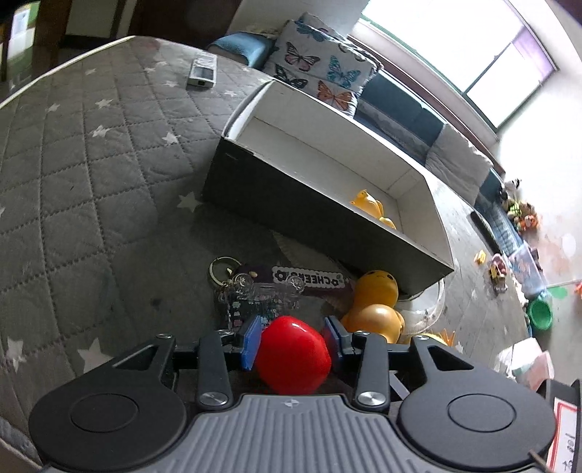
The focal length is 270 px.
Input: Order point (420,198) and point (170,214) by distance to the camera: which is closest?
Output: Point (170,214)
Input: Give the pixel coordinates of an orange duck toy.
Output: (374,302)
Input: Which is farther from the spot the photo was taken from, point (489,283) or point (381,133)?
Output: Point (381,133)
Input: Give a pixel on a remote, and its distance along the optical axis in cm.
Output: (202,71), 35.8 cm
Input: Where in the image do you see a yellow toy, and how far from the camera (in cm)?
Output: (370,205), 29.8 cm
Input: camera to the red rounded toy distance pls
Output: 13.4 cm
